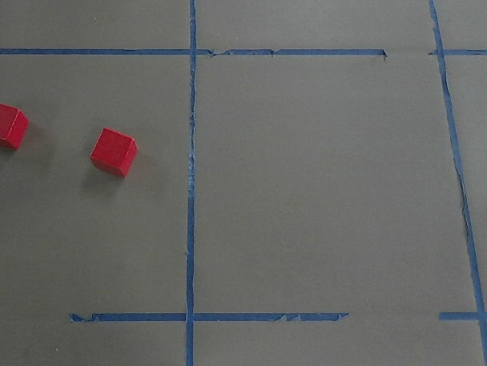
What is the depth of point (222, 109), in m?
0.865
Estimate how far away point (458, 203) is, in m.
0.818
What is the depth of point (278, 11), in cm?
93.0
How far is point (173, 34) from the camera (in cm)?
90.9
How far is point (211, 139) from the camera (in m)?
0.850
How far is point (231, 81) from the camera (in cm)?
88.4
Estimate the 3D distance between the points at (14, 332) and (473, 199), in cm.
67.2
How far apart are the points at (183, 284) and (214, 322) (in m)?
0.065
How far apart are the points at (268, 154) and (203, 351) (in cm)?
29.0
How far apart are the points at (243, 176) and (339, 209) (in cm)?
14.6
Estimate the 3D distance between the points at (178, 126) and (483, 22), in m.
0.533
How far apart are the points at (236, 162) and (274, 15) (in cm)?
26.3
